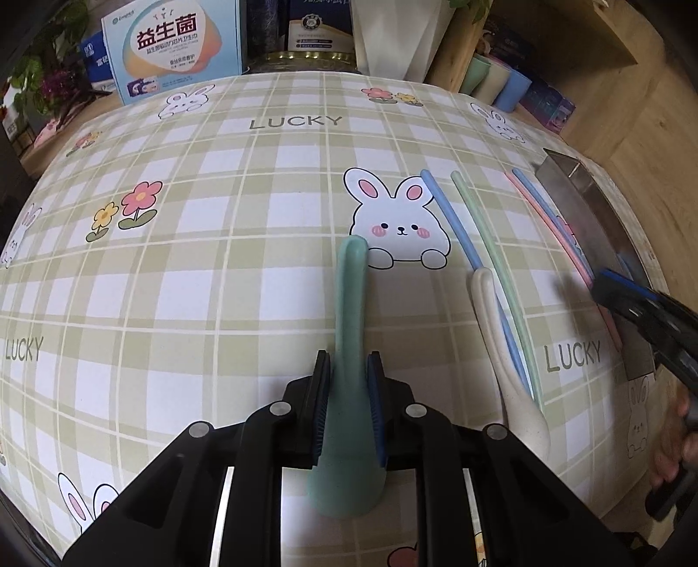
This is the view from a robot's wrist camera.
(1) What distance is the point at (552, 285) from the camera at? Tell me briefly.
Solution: 17.7 centimeters or so.
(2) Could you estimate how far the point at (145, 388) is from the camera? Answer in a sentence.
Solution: I'd estimate 10.9 centimeters.
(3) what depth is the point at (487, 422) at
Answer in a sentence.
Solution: That's 12.5 centimeters.
